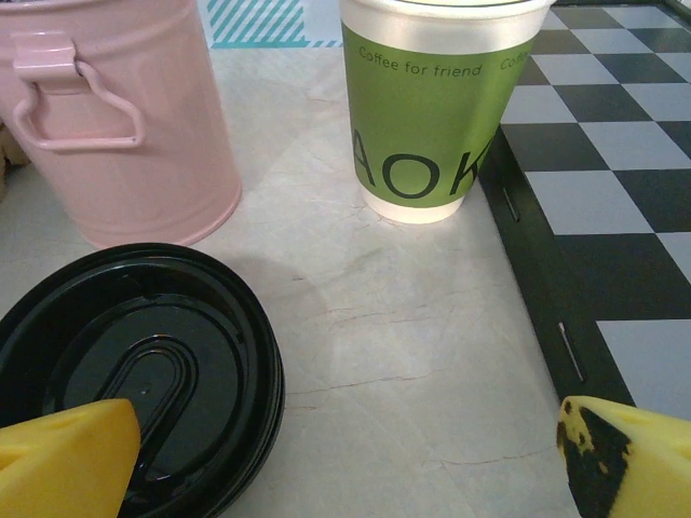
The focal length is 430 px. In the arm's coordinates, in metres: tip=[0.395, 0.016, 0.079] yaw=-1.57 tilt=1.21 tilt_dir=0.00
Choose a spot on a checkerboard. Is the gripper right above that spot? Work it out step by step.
Checkerboard: at (596, 123)
Where the gripper would land: (345, 500)
Gap right in the picture ≈ 0.130 m
Gap up in the picture ≈ 0.163 m
Picture right, in the arm's axes = (cos(yaw), sin(yaw)) = (cos(-1.57), sin(-1.57)) = (0.001, -1.000)
Picture up, in the arm's axes = (-sin(yaw), cos(yaw)) = (1.000, 0.001)
Move = gap right * picture right + gap up * picture up = 0.130 * (0.001, -1.000) + 0.163 * (1.000, 0.001) = (0.163, -0.130) m
Goal = tip + move = (0.395, 0.016) + (0.163, -0.130) = (0.558, -0.114) m
Distance to move = sqrt(0.163^2 + (-0.130)^2) = 0.208 m
Lined up (within 0.02 m)? 0.208 >= 0.02, so no
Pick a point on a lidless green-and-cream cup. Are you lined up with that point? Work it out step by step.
Lidless green-and-cream cup: at (435, 65)
Where the gripper would land: (345, 500)
Gap right in the picture ≈ 0.033 m
Gap up in the picture ≈ 0.119 m
Picture right, in the arm's axes = (cos(yaw), sin(yaw)) = (cos(-1.57), sin(-1.57)) = (0.001, -1.000)
Picture up, in the arm's axes = (-sin(yaw), cos(yaw)) = (1.000, 0.001)
Move = gap right * picture right + gap up * picture up = 0.033 * (0.001, -1.000) + 0.119 * (1.000, 0.001) = (0.119, -0.033) m
Goal = tip + move = (0.395, 0.016) + (0.119, -0.033) = (0.514, -0.017) m
Distance to move = sqrt(0.119^2 + (-0.033)^2) = 0.123 m
Lined up (within 0.02 m)? 0.123 >= 0.02, so no
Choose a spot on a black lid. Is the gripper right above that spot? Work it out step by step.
Black lid: at (154, 326)
Where the gripper would land: (345, 500)
Gap right in the picture ≈ -0.067 m
Gap up in the picture ≈ 0.047 m
Picture right, in the arm's axes = (cos(yaw), sin(yaw)) = (cos(-1.57), sin(-1.57)) = (0.001, -1.000)
Picture up, in the arm's axes = (-sin(yaw), cos(yaw)) = (1.000, 0.001)
Move = gap right * picture right + gap up * picture up = -0.067 * (0.001, -1.000) + 0.047 * (1.000, 0.001) = (0.047, 0.067) m
Goal = tip + move = (0.395, 0.016) + (0.047, 0.067) = (0.442, 0.083) m
Distance to move = sqrt(0.047^2 + 0.067^2) = 0.082 m
Lined up (within 0.02 m)? 0.082 >= 0.02, so no
